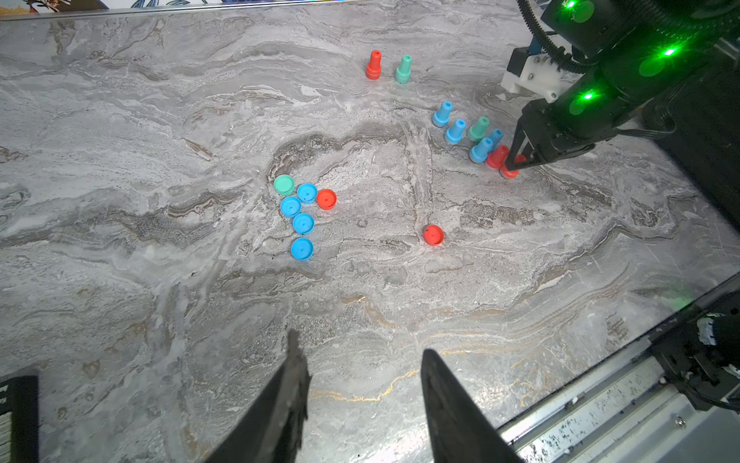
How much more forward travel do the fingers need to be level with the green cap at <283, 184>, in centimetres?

about 26 centimetres

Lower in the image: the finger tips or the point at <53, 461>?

the point at <53, 461>

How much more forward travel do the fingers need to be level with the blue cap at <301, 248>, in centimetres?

about 20 centimetres

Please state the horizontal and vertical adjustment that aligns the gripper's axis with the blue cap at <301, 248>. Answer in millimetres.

left by 75 millimetres and down by 84 millimetres

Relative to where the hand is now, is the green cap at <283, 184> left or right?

left

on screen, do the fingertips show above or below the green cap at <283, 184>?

below

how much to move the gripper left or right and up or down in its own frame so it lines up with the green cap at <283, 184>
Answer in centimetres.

left by 11 centimetres and down by 3 centimetres

